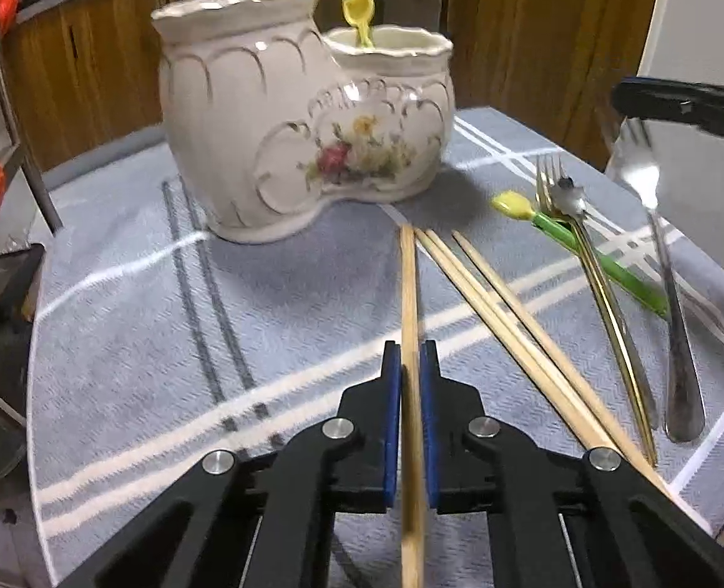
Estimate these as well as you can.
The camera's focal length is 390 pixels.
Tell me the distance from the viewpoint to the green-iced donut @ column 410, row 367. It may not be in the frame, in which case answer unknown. unknown
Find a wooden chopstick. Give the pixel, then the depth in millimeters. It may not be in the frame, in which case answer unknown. column 410, row 302, 182 millimetres
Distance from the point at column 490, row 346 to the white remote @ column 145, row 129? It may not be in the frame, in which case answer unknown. unknown
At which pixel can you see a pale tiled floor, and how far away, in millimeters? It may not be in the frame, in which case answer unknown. unknown
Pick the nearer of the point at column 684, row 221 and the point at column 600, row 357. the point at column 600, row 357
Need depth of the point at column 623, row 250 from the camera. 204 millimetres
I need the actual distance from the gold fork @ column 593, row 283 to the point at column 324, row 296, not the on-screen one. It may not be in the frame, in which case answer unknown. 146 millimetres
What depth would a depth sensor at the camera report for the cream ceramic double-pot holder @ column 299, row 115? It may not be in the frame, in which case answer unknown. 162 millimetres
